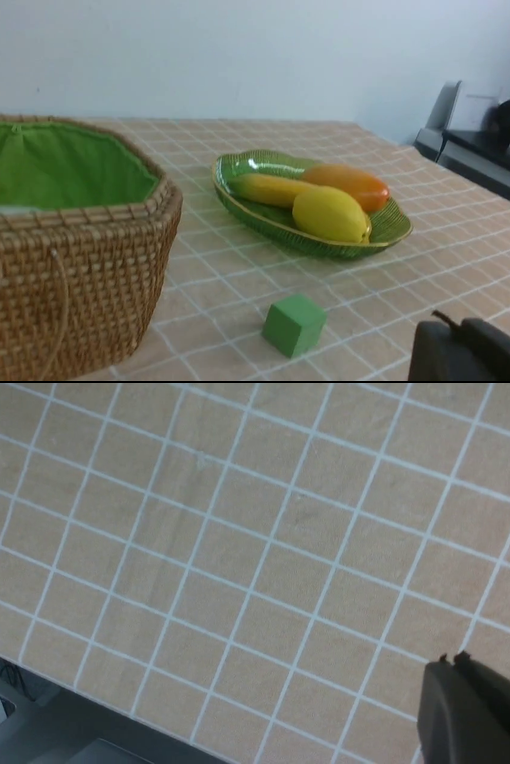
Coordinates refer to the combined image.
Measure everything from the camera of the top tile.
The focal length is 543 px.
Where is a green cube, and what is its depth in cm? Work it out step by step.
Position in the image: (294, 324)
Edge pixels: (276, 348), (312, 300)
Apparent size = sqrt((312 - 276)**2 + (348 - 300)**2) = 60 px
True size ~ 5.1 cm
Depth = focal length * true size / apparent size = 543 * 5.1 / 60 = 46.2 cm
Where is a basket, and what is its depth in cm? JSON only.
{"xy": [2, 288], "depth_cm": 29.2}
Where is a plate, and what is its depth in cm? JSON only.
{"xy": [381, 231], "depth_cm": 65.9}
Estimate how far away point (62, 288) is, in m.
0.313
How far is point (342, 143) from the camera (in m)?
1.088
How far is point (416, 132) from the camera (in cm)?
143.7
